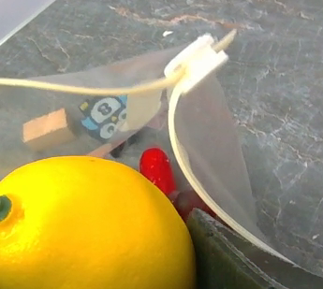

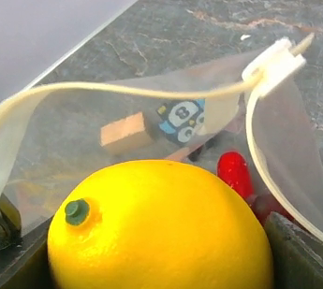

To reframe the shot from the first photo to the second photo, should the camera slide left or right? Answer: left
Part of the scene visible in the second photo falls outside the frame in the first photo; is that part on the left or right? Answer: left
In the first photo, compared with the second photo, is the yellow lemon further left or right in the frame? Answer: left
